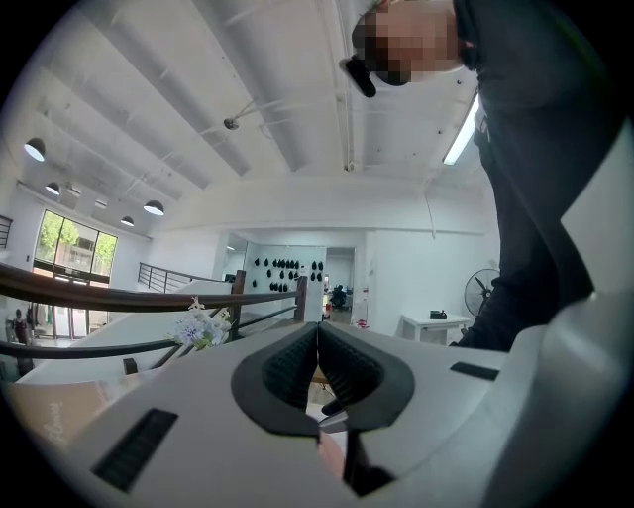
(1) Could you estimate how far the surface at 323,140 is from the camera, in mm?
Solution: It's roughly 2415 millimeters from the lens.
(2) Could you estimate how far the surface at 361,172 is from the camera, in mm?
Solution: It's roughly 2812 millimeters from the lens.
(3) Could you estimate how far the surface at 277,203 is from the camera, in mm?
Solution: It's roughly 3075 millimeters from the lens.
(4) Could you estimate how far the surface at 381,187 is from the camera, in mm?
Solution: It's roughly 2673 millimeters from the lens.
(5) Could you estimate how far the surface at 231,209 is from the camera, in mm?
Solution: It's roughly 3342 millimeters from the lens.
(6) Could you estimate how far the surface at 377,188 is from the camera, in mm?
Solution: It's roughly 2686 millimeters from the lens.
